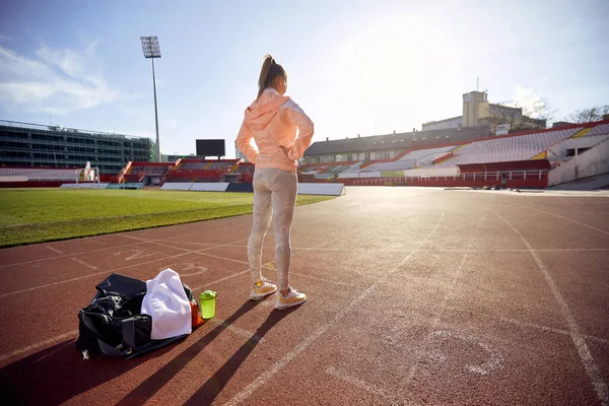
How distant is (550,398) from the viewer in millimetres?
1745

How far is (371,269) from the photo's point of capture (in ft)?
14.4

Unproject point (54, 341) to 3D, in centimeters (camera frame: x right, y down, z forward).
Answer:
(-226, 125, 246)

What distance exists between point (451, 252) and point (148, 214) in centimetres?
1074

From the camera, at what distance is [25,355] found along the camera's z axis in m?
2.25

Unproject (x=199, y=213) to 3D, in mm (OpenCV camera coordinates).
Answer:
(-4465, 453, 11602)

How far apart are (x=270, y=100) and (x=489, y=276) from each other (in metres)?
3.94

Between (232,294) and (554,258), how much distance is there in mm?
5531

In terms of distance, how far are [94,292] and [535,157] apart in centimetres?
4235

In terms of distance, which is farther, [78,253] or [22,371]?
[78,253]

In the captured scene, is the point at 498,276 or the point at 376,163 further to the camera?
the point at 376,163

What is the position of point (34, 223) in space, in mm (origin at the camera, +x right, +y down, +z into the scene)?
(-8492, 653, 8570)

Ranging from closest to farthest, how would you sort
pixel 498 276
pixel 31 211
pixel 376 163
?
pixel 498 276
pixel 31 211
pixel 376 163

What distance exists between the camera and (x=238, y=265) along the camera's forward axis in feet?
15.4

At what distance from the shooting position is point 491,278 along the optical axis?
3.94 m

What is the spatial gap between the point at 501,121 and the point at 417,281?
72380 mm

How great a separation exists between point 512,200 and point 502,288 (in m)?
15.4

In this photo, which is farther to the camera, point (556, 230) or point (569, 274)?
point (556, 230)

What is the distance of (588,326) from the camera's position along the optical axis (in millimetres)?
2592

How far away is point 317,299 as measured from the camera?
3.29m

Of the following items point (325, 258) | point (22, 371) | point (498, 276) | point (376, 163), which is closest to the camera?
point (22, 371)

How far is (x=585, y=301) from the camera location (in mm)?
3111

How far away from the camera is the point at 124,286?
2861mm
